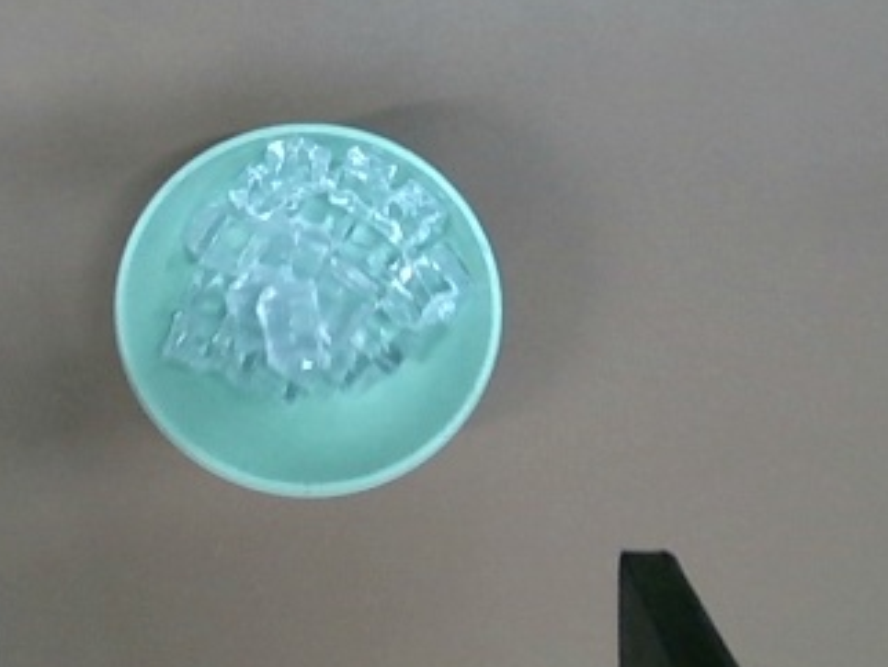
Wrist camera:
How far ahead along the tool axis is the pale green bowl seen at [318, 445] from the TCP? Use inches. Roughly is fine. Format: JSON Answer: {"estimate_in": 9}
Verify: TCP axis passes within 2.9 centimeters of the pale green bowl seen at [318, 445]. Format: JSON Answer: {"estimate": false}
